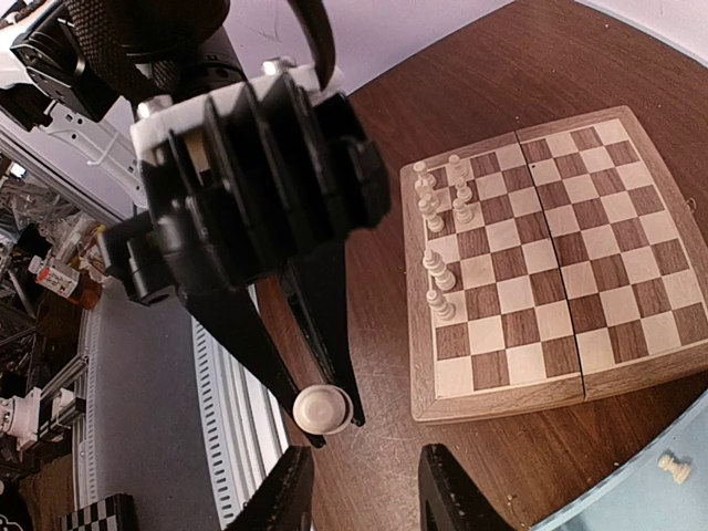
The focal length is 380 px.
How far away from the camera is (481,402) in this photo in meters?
0.274

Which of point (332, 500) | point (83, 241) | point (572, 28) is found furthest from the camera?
point (83, 241)

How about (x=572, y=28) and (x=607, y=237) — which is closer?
(x=607, y=237)

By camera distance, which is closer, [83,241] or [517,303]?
[517,303]

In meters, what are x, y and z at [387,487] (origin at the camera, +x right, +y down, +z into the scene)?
(0.025, 0.202, 0.296)

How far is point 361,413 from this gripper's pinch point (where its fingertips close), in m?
0.041

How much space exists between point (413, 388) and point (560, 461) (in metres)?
0.142

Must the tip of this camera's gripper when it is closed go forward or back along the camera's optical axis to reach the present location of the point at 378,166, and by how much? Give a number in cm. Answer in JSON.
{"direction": "back", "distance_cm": 4.2}

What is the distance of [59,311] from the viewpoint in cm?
242.5

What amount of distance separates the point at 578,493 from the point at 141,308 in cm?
72.4

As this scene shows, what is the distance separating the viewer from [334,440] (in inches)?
13.42

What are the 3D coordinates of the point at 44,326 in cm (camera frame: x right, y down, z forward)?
(-271.0, 55.6, 240.8)

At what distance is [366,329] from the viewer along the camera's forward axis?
0.386 metres

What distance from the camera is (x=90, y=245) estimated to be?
73.2cm

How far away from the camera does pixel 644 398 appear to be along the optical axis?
22.7 cm

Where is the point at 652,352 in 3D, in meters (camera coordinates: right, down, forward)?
(0.224, 0.069, 0.221)

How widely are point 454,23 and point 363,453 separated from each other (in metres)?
0.693

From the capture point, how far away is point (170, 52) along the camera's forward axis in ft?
0.366

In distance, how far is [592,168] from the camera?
31.5 cm

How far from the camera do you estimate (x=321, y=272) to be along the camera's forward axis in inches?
4.81

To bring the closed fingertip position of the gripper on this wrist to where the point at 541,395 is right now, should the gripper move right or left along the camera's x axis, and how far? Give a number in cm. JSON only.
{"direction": "right", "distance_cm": 13.8}

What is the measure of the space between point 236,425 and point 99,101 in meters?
0.375

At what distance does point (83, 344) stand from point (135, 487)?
0.444 meters

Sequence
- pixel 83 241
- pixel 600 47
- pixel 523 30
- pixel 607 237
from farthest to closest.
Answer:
pixel 83 241, pixel 523 30, pixel 600 47, pixel 607 237

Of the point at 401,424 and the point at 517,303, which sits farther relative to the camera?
the point at 401,424

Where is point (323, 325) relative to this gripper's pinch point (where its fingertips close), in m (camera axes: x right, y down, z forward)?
(-0.014, -0.033, 0.033)

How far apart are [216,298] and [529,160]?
1.145ft
